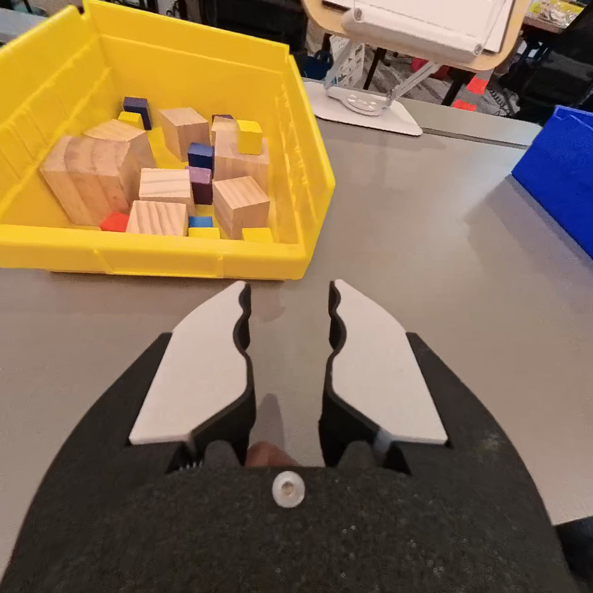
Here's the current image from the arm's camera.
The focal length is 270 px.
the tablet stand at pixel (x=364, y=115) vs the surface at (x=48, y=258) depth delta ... 347 millimetres
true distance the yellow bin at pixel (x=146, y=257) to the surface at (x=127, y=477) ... 154 millimetres
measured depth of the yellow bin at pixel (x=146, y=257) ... 177 millimetres
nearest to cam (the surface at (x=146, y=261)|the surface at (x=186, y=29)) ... the surface at (x=146, y=261)
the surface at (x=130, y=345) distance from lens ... 182 millimetres
